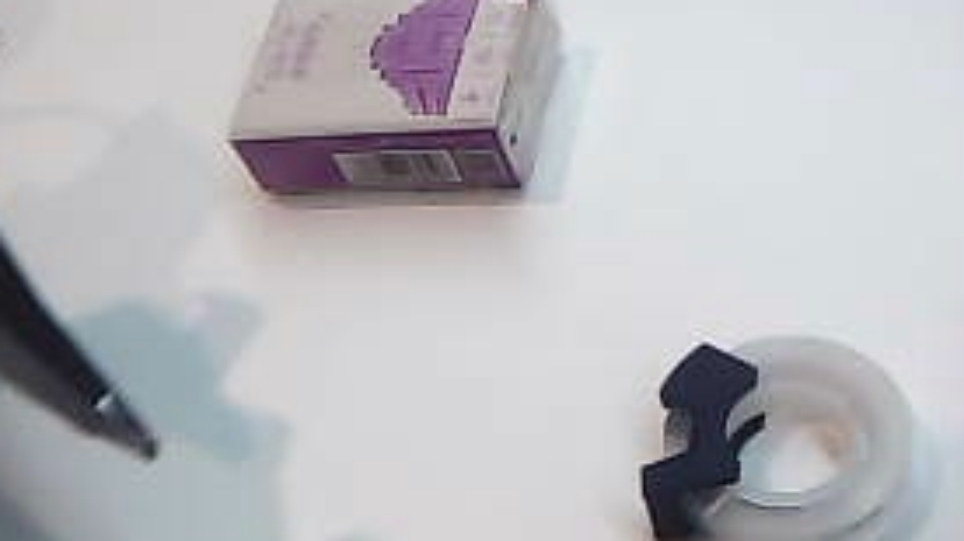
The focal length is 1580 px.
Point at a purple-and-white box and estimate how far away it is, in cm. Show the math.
Pixel: (382, 89)
Edges: (245, 88), (552, 82)
Apparent span = sqrt((552 - 245)**2 + (88 - 82)**2) = 307 px
Physical span ~ 7.9 cm
Depth = focal length * physical span / apparent span = 1580 * 7.9 / 307 = 40.7 cm
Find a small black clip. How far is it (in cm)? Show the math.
Pixel: (707, 385)
Edges: (654, 529), (734, 358)
Apparent span = sqrt((734 - 654)**2 + (529 - 358)**2) = 189 px
Physical span ~ 3.9 cm
Depth = focal length * physical span / apparent span = 1580 * 3.9 / 189 = 32.6 cm
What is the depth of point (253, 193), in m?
0.43
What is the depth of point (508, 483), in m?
0.35
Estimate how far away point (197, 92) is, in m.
0.46
